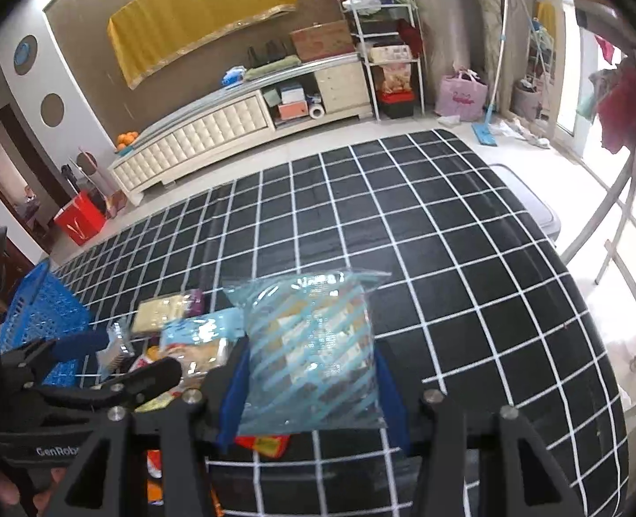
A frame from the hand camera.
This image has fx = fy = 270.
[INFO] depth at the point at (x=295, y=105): 136.8 cm
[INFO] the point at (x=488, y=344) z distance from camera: 18.1 cm
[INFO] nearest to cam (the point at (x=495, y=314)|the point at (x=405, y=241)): The point at (x=495, y=314)
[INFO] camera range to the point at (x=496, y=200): 27.4 cm
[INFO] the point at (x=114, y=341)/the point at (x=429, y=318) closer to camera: The point at (x=429, y=318)
